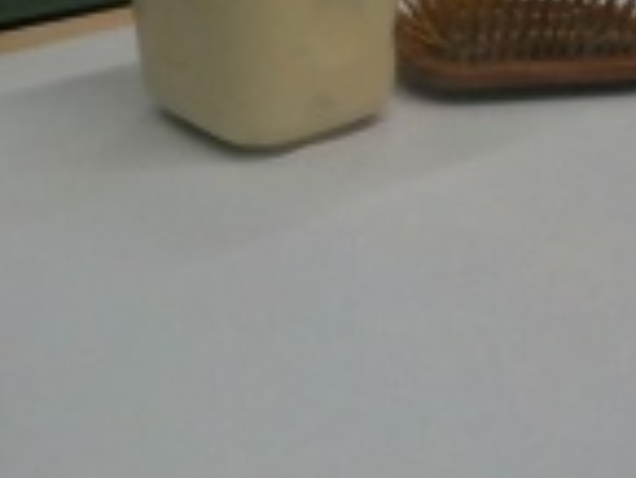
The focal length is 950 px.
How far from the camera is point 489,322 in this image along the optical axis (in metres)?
0.261

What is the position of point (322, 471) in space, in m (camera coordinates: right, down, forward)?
(0.001, 0.052, 0.208)

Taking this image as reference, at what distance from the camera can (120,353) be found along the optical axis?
24.8 cm

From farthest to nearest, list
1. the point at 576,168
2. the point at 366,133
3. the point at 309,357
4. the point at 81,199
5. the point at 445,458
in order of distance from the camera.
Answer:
the point at 366,133
the point at 576,168
the point at 81,199
the point at 309,357
the point at 445,458

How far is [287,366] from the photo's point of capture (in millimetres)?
243

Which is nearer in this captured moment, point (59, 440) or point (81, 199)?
point (59, 440)

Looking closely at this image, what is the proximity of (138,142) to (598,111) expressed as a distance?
0.189 meters

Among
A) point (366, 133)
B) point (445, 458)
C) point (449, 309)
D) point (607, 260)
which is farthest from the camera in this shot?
point (366, 133)

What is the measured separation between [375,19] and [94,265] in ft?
0.477

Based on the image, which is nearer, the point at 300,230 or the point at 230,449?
the point at 230,449

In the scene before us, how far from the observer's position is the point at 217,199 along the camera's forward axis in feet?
1.069

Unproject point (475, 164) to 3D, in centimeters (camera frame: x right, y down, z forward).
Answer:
(5.9, -2.7, 35.3)

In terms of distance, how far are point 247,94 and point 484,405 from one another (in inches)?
6.37

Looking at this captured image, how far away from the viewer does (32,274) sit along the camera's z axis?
283 mm

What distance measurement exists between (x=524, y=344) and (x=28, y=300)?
0.453 ft

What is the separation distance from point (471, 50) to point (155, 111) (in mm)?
133

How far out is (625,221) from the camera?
313 millimetres

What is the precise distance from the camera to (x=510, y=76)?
0.401 metres

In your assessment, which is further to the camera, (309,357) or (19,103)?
(19,103)

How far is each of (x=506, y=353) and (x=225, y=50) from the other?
0.156 metres

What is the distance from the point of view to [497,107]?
1.323 ft

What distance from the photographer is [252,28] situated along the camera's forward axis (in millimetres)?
333

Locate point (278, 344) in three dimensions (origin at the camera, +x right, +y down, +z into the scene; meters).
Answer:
(-0.010, 0.028, 0.251)
